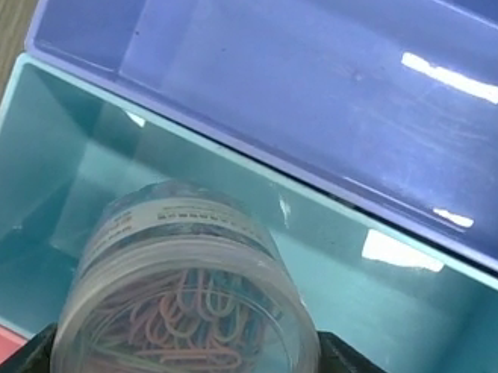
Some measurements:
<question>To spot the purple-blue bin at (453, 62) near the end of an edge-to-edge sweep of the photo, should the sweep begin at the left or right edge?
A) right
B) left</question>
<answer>B)</answer>
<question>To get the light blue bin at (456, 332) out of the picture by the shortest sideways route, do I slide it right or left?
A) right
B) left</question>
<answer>A)</answer>
